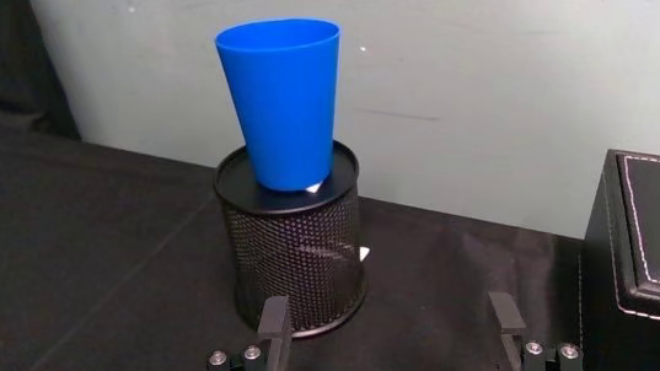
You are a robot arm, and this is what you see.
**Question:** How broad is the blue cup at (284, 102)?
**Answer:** About 0.052 metres across.

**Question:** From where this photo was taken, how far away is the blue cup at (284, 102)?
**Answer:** Close to 0.234 metres.

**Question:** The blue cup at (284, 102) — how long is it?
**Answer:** 0.097 metres, roughly.

